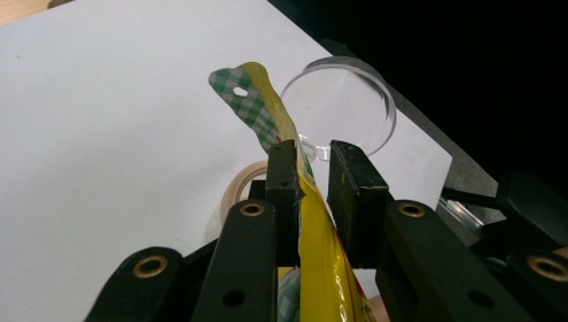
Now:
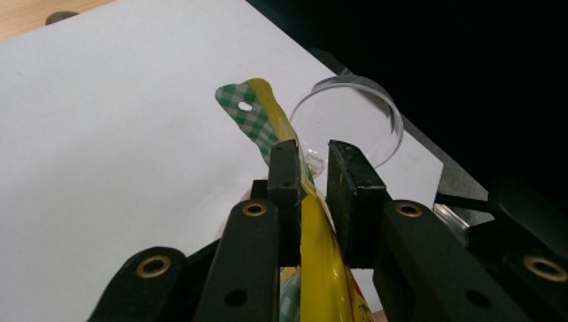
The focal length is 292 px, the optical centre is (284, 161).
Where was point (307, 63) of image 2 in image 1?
[311, 51]
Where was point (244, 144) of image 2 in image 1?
[240, 130]
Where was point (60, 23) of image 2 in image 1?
[62, 7]
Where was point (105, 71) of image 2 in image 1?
[103, 55]
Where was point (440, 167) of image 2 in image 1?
[449, 160]
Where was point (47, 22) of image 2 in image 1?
[49, 6]
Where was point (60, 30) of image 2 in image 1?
[62, 13]
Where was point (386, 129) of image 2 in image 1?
[381, 114]
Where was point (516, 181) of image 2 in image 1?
[528, 176]
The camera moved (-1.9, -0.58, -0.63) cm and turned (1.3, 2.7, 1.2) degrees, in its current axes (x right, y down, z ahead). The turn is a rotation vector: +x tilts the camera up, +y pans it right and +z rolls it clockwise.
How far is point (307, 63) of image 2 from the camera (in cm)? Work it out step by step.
In image 1: (311, 51)
Lens distortion: small
With the camera's turn undone = (311, 51) rotated by (-1.3, -2.7, -1.2) degrees = (295, 58)
Parallax in x = 295 - 307 = -12 px
Pixels from centre = 295 - 284 = 11 px
Depth = (focal length * move right - pixels from centre * move ahead) / parallax = (292 * (-1.9) - 11 * (-0.63)) / (-12) = (-554.8 - (-6.93)) / (-12) = -547.87 / (-12) = 45.7 cm
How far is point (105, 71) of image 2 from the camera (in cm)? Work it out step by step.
In image 1: (103, 55)
Lens distortion: small
With the camera's turn undone = (103, 55) rotated by (-1.3, -2.7, -1.2) degrees = (83, 63)
Parallax in x = 83 - 105 = -22 px
Pixels from centre = 83 - 284 = -201 px
Depth = (focal length * move right - pixels from centre * move ahead) / parallax = (292 * (-1.9) - (-201) * (-0.63)) / (-22) = (-554.8 - 126.63) / (-22) = -681.43 / (-22) = 31.0 cm
